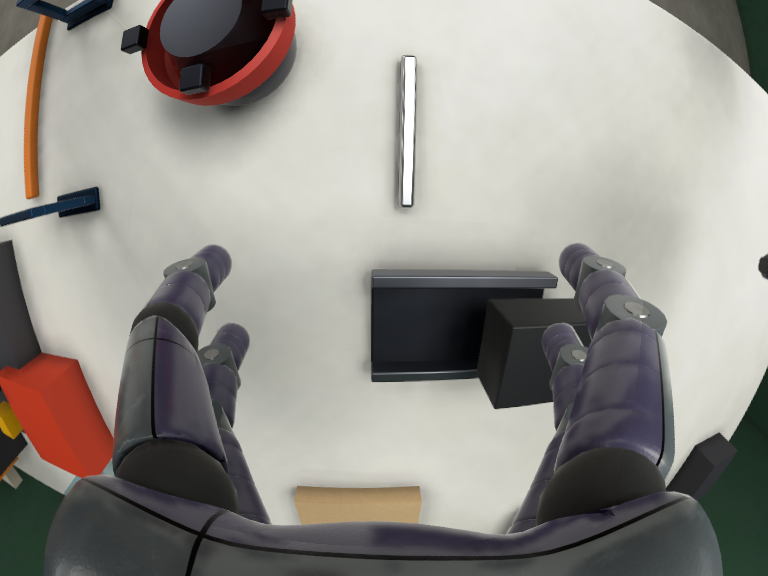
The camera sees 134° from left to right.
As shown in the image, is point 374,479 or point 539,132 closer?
point 539,132

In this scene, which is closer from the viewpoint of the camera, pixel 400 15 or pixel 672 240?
pixel 400 15

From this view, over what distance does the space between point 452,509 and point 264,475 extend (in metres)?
0.306

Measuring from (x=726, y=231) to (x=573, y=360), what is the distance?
50.9 centimetres

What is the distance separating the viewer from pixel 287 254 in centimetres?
30.0

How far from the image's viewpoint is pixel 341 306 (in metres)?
0.320

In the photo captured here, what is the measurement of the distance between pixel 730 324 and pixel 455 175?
0.627 meters

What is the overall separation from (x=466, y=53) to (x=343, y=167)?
160mm

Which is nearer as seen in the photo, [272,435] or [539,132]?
[539,132]

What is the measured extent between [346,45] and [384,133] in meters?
0.093

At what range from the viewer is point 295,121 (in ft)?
0.852

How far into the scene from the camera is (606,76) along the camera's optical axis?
0.247m

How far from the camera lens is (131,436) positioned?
40 mm

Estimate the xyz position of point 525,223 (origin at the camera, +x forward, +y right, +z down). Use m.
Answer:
(0.301, 0.140, -0.064)

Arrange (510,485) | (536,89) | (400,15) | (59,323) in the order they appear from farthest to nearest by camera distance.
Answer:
(510,485) → (59,323) → (536,89) → (400,15)

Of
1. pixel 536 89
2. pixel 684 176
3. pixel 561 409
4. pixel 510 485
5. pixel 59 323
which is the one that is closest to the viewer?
pixel 561 409

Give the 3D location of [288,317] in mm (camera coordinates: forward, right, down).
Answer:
(322, -96, 30)

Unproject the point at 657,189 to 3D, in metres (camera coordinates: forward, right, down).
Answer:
(0.291, 0.332, -0.120)

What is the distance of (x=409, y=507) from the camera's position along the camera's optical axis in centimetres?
39.7

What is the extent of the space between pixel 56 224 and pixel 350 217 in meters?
0.389

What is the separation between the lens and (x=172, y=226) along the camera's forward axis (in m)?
0.283

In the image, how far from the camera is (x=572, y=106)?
26.1 cm

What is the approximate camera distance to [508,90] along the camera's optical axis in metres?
0.256
